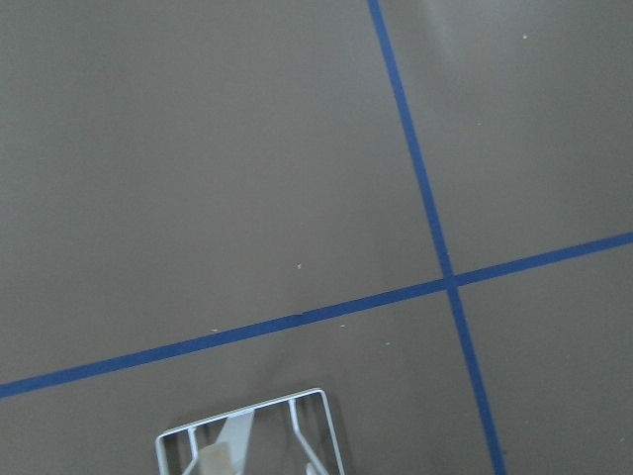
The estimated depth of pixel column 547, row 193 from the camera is 16.6 inches.
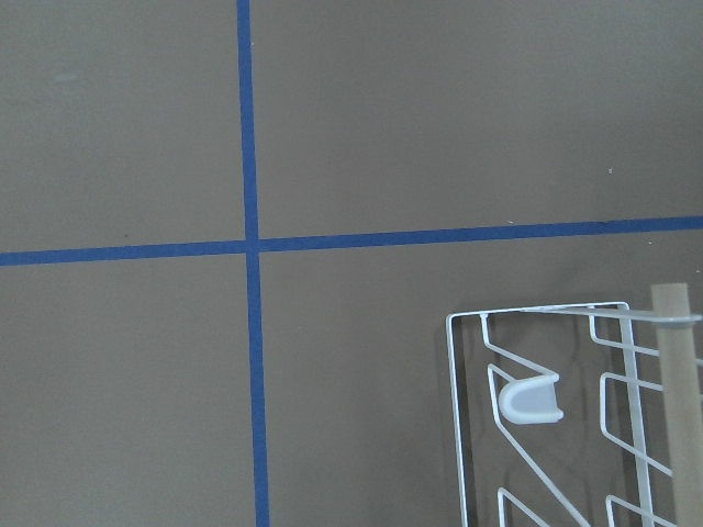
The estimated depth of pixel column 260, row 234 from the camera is 15.6 inches.
